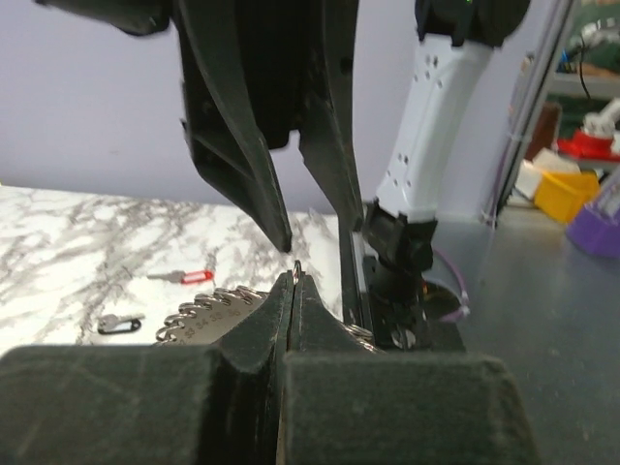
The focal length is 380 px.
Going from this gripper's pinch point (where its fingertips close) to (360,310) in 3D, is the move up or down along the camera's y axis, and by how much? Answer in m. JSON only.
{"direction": "down", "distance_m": 0.084}

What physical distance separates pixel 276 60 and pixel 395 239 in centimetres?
30.3

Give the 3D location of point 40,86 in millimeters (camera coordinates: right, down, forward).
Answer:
(-509, -281, 700)

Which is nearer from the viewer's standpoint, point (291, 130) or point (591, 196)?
point (291, 130)

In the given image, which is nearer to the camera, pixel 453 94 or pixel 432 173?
pixel 453 94

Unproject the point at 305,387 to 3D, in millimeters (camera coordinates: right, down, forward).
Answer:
(-1, 12, 31)

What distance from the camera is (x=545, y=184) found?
0.86 metres

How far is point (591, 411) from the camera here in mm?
415

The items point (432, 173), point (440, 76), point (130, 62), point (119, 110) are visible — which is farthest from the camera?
point (119, 110)

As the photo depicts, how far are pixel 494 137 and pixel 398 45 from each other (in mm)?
254

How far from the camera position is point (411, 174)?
42.7 cm

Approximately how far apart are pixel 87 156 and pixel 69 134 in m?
0.05

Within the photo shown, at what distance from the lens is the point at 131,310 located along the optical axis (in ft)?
1.60

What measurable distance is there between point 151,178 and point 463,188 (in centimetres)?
64.7

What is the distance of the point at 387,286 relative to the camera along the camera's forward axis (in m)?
0.52

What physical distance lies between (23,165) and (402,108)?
77.9 cm

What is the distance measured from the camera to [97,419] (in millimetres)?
30

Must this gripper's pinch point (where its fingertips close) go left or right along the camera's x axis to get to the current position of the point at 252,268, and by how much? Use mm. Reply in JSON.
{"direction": "left", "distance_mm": 87}

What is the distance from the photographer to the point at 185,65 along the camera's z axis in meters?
0.17

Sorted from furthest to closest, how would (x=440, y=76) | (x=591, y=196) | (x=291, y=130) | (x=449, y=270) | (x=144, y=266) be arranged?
(x=591, y=196)
(x=449, y=270)
(x=144, y=266)
(x=440, y=76)
(x=291, y=130)

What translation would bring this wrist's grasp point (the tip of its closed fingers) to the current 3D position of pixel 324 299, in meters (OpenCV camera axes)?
(0.023, 0.071, 0.392)

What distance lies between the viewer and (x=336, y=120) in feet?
0.61

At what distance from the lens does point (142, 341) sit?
44.5 centimetres

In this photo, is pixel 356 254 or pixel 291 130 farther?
pixel 356 254

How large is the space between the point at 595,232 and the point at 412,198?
494 millimetres

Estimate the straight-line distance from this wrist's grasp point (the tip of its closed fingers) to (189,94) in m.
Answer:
0.10

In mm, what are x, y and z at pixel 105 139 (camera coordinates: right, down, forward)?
(-413, -193, 749)
